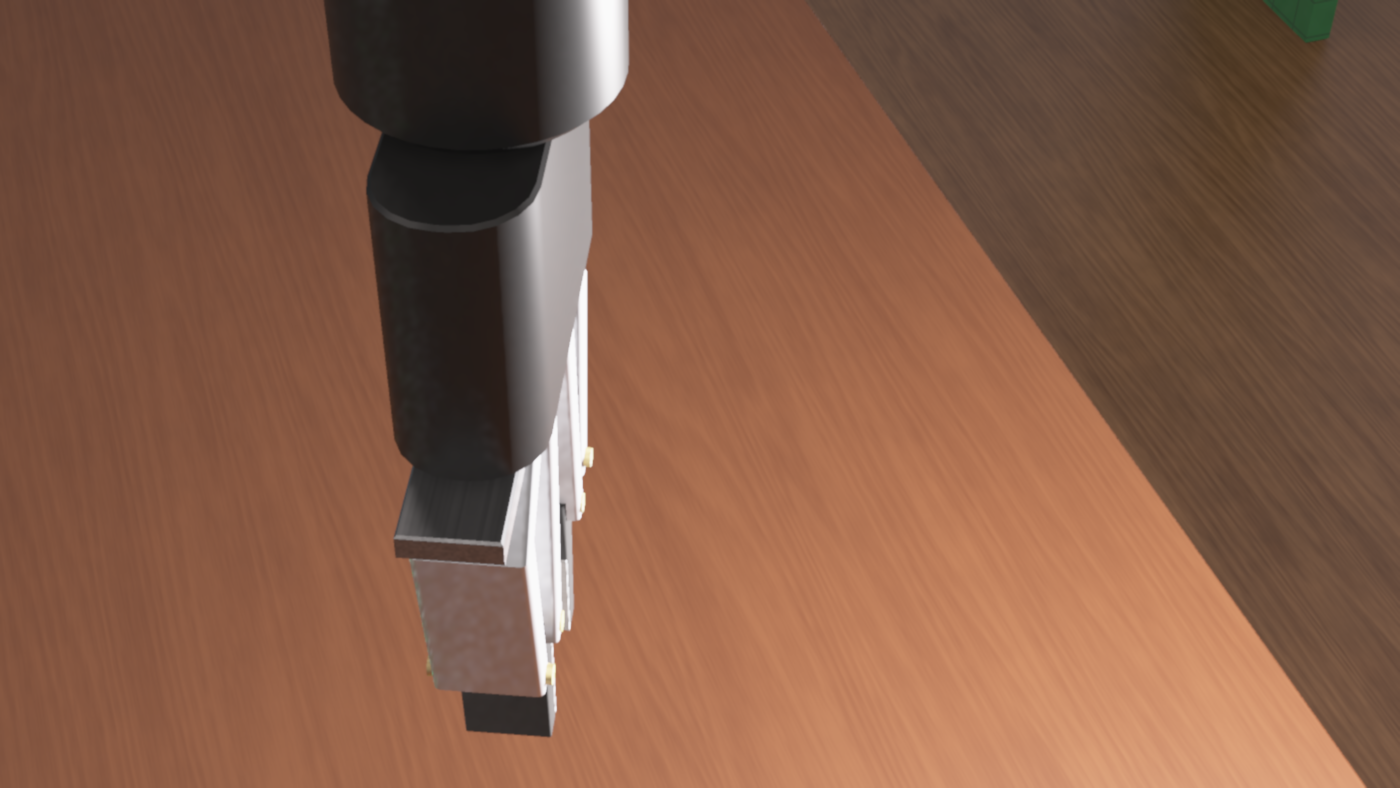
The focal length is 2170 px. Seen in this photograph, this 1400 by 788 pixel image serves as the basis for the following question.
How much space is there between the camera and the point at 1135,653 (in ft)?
3.28

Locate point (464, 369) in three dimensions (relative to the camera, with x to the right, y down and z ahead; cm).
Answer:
(-4.2, -0.4, 38.6)

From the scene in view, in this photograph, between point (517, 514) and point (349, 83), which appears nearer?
point (349, 83)

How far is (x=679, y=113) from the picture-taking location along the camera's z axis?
132.0 centimetres

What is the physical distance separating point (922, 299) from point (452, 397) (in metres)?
0.82

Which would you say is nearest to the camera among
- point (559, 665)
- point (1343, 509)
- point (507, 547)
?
point (507, 547)

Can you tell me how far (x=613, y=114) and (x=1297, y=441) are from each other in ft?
3.64

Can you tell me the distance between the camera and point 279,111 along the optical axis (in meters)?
1.32

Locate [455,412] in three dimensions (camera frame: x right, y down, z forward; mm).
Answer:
(-44, 3, 393)

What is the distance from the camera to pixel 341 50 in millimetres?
376

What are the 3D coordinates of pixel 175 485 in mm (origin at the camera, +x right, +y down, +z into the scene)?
(-260, 45, 1075)

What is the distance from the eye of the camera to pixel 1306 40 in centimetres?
273.1

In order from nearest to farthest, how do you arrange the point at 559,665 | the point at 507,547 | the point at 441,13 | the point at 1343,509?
the point at 441,13, the point at 507,547, the point at 559,665, the point at 1343,509

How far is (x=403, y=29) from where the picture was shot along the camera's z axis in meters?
0.36

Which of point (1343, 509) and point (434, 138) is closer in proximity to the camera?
point (434, 138)

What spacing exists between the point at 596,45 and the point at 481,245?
40mm

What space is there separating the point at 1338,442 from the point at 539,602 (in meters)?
1.88

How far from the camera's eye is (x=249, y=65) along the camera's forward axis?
4.442 feet

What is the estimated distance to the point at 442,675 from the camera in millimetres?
454

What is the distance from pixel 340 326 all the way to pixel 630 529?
0.721 feet

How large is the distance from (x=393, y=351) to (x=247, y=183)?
0.90 metres

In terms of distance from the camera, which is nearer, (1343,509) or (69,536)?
(69,536)

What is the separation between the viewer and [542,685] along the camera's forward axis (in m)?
0.46
